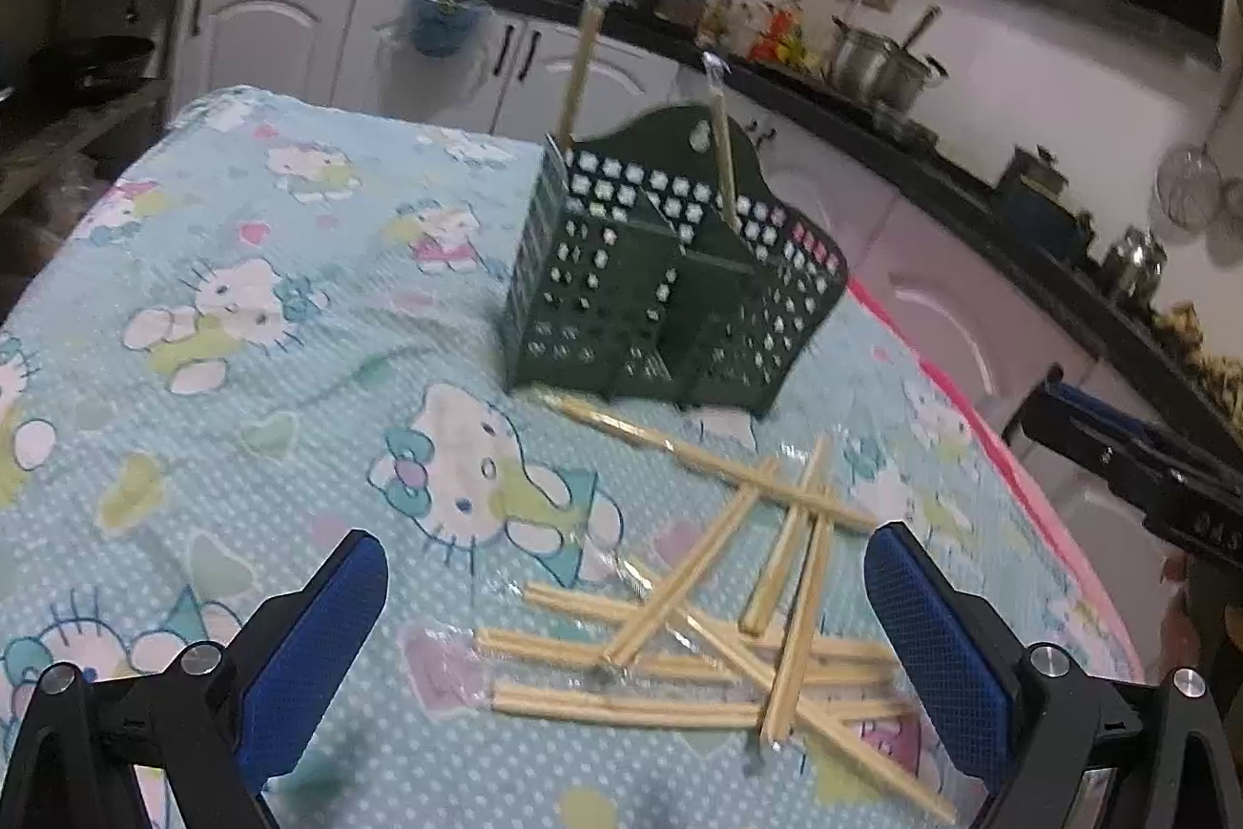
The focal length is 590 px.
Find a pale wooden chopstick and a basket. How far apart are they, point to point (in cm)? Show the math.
Pale wooden chopstick: pixel (668, 595), depth ≈ 22.7 cm
Basket: pixel (636, 294), depth ≈ 29.6 cm
Difference across the image ≈ 13.1 cm
Depth difference = 29.6 − 22.7 = 6.9 cm
Total distance = √(difference across the image² + depth difference²) = √(13.1² + 6.9²) = 14.8 cm
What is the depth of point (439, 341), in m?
0.32
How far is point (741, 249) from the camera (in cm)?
31.3
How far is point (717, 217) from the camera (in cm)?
33.9
